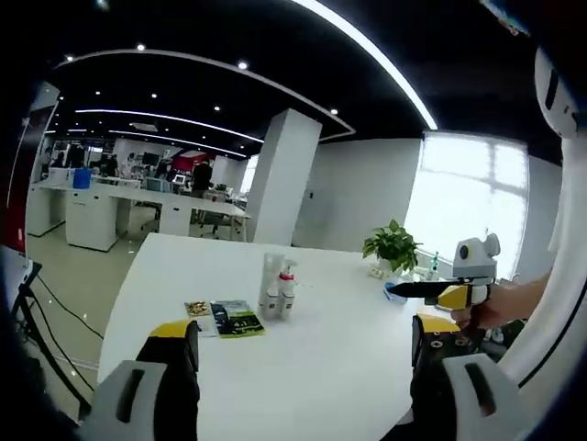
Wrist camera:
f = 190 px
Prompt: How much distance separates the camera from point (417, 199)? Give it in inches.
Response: 89.3

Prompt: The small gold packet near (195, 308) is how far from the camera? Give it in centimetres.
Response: 43.6

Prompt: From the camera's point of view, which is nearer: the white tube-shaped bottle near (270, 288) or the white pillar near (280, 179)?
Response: white tube-shaped bottle

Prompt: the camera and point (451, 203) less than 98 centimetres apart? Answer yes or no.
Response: No

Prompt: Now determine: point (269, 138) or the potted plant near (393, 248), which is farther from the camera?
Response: point (269, 138)

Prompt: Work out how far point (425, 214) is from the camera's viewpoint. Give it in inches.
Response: 85.2

